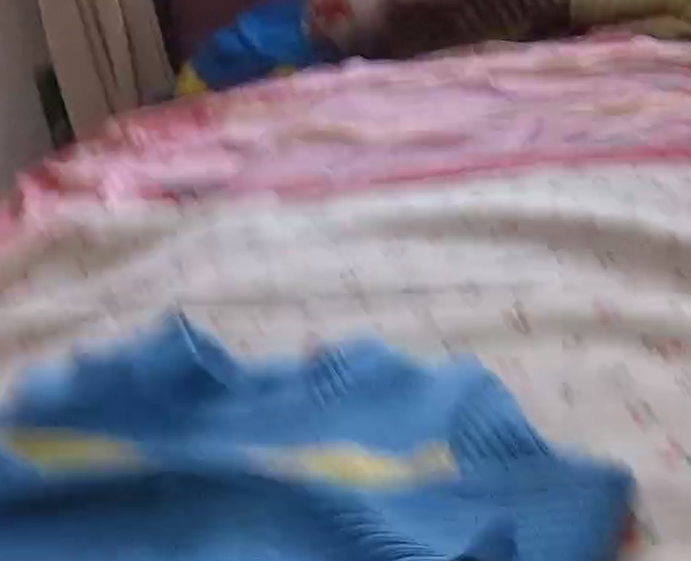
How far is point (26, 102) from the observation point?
230.3cm

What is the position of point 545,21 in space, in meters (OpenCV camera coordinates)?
(0.472, -0.663, 1.592)

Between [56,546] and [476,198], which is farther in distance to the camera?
[476,198]

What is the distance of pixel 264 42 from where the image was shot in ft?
6.12

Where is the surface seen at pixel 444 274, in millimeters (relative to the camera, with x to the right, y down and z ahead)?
(59, -4, 418)

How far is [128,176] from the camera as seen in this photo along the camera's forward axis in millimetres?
869

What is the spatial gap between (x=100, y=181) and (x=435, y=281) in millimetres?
636

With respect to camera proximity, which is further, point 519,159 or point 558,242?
point 519,159

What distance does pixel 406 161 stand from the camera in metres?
0.62

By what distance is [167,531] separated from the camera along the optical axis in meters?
0.23

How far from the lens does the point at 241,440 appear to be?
1.000 ft

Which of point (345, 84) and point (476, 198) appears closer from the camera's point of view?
point (476, 198)

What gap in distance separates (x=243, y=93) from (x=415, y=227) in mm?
804

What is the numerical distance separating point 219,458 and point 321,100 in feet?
2.57

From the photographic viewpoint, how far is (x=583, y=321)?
336 mm

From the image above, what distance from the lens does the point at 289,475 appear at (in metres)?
0.22

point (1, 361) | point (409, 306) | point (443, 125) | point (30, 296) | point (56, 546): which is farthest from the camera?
point (443, 125)

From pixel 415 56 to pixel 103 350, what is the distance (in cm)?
141.2

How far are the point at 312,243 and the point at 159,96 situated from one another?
1871 mm

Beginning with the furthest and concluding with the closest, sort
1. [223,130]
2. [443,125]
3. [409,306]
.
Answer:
1. [223,130]
2. [443,125]
3. [409,306]

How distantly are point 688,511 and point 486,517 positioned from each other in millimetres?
83

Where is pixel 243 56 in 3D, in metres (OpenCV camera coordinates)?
(-0.289, -0.640, 1.868)

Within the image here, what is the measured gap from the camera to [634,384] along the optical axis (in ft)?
0.93
